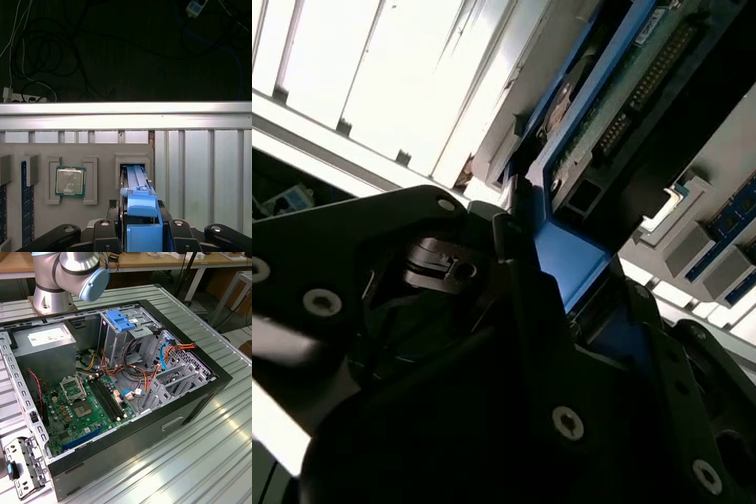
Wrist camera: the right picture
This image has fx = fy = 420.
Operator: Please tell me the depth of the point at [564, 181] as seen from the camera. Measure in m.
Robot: 0.13 m
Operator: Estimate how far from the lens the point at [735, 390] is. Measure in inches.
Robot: 4 in
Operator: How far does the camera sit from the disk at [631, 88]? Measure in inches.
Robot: 4 in
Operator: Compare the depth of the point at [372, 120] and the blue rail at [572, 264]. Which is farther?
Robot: the point at [372, 120]
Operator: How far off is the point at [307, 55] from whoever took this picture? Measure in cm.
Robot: 24 cm
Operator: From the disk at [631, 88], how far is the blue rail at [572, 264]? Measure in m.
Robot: 0.05 m
